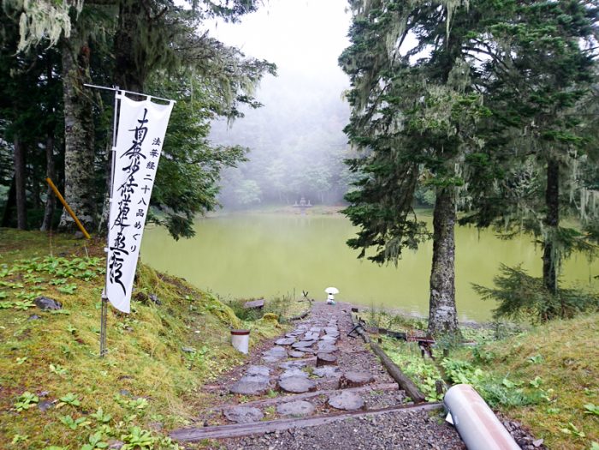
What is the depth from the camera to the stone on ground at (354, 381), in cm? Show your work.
Edge pixels: (338, 382), (374, 378)
Actual size across the line of sight ~ 35.0 cm
Apparent size = sqrt((374 - 338)**2 + (382 - 378)**2) = 36 px
Focal length ~ 340 px
Depth = focal length * actual size / apparent size = 340 * 35.0 / 36 = 330.6 cm
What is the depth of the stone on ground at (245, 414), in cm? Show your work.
Edge pixels: (223, 414), (263, 414)
Actual size across the line of sight ~ 31.9 cm
Apparent size = 263 - 223 = 40 px
Depth = focal length * actual size / apparent size = 340 * 31.9 / 40 = 271.1 cm
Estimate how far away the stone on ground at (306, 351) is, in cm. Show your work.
Edge pixels: (296, 350), (314, 351)
Actual size across the line of sight ~ 27.8 cm
Apparent size = sqrt((314 - 296)**2 + (351 - 350)**2) = 18 px
Depth = focal length * actual size / apparent size = 340 * 27.8 / 18 = 525.1 cm
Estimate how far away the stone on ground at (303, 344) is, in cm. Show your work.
Edge pixels: (291, 346), (315, 342)
Actual size across the line of sight ~ 38.8 cm
Apparent size = sqrt((315 - 291)**2 + (346 - 342)**2) = 24 px
Depth = focal length * actual size / apparent size = 340 * 38.8 / 24 = 549.7 cm
